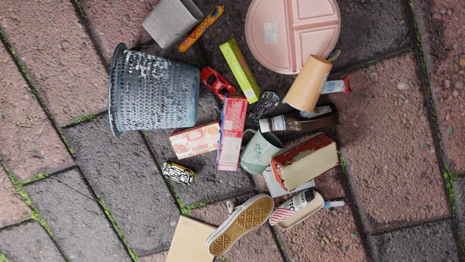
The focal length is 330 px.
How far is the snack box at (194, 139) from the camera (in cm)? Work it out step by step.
Edges: (172, 147), (220, 133)
Real size ~ 14.1 cm
Apparent size = sqrt((220 - 172)**2 + (147 - 133)**2) = 50 px
Distance from the camera = focal length * real size / apparent size = 330 * 14.1 / 50 = 93.1 cm
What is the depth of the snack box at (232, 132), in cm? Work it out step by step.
Edges: (236, 93), (224, 171)
Real size ~ 20.8 cm
Apparent size = sqrt((236 - 224)**2 + (171 - 93)**2) = 79 px
Distance from the camera = focal length * real size / apparent size = 330 * 20.8 / 79 = 86.9 cm
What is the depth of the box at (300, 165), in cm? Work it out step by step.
Edges: (274, 176), (336, 144)
Real size ~ 17.8 cm
Apparent size = sqrt((336 - 274)**2 + (176 - 144)**2) = 70 px
Distance from the camera = focal length * real size / apparent size = 330 * 17.8 / 70 = 83.9 cm
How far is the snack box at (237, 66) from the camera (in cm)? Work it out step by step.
Edges: (226, 41), (256, 101)
Real size ~ 16.5 cm
Apparent size = sqrt((256 - 226)**2 + (101 - 41)**2) = 67 px
Distance from the camera = focal length * real size / apparent size = 330 * 16.5 / 67 = 81.3 cm
